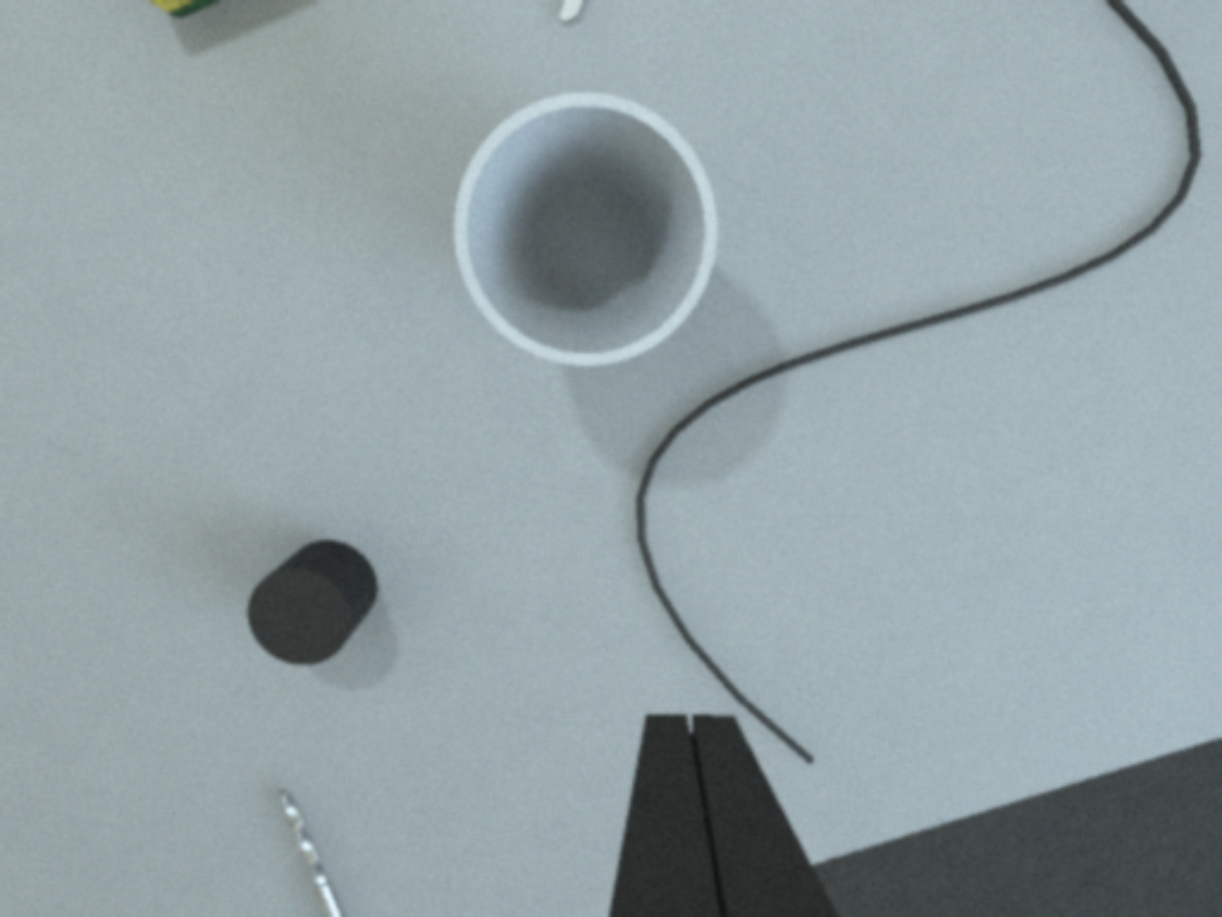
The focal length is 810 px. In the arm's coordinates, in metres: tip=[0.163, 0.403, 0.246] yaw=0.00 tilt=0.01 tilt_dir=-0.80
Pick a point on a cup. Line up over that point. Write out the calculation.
Cup: at (585, 228)
Where the gripper would land: (654, 497)
Offset right in the image: about -0.024 m
Offset up in the image: about 0.094 m
Image right, in the arm's axes = (cos(yaw), sin(yaw)) = (cos(0.00), sin(0.00)) = (1.000, 0.000)
Image up, in the arm's axes = (-sin(yaw), cos(yaw)) = (0.000, 1.000)
Move = offset right * image right + offset up * image up = -0.024 * (1.000, 0.000) + 0.094 * (0.000, 1.000) = (-0.024, 0.094) m
New position = tip + move = (0.163, 0.403) + (-0.024, 0.094) = (0.139, 0.497) m
Distance to move = sqrt((-0.024)^2 + 0.094^2) = 0.097 m
Lined up before moving (within 0.02 m)? 0.097 >= 0.02, so no
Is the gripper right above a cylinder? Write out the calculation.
Cylinder: at (313, 602)
Where the gripper would land: (654, 497)
Offset right in the image: about -0.115 m
Offset up in the image: about -0.030 m
Image right, in the arm's axes = (cos(yaw), sin(yaw)) = (cos(0.00), sin(0.00)) = (1.000, 0.000)
Image up, in the arm's axes = (-sin(yaw), cos(yaw)) = (0.000, 1.000)
Move = offset right * image right + offset up * image up = -0.115 * (1.000, 0.000) + (-0.030) * (0.000, 1.000) = (-0.115, -0.030) m
New position = tip + move = (0.163, 0.403) + (-0.115, -0.030) = (0.048, 0.373) m
Distance to move = sqrt((-0.115)^2 + (-0.030)^2) = 0.119 m
Lined up (within 0.02 m)? 0.119 >= 0.02, so no
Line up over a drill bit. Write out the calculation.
Drill bit: at (311, 858)
Where the gripper would land: (654, 497)
Offset right in the image: about -0.134 m
Offset up in the image: about -0.149 m
Image right, in the arm's axes = (cos(yaw), sin(yaw)) = (cos(0.00), sin(0.00)) = (1.000, 0.000)
Image up, in the arm's axes = (-sin(yaw), cos(yaw)) = (0.000, 1.000)
Move = offset right * image right + offset up * image up = -0.134 * (1.000, 0.000) + (-0.149) * (0.000, 1.000) = (-0.134, -0.149) m
New position = tip + move = (0.163, 0.403) + (-0.134, -0.149) = (0.029, 0.254) m
Distance to move = sqrt((-0.134)^2 + (-0.149)^2) = 0.200 m
Lined up before moving (within 0.02 m)? 0.200 >= 0.02, so no
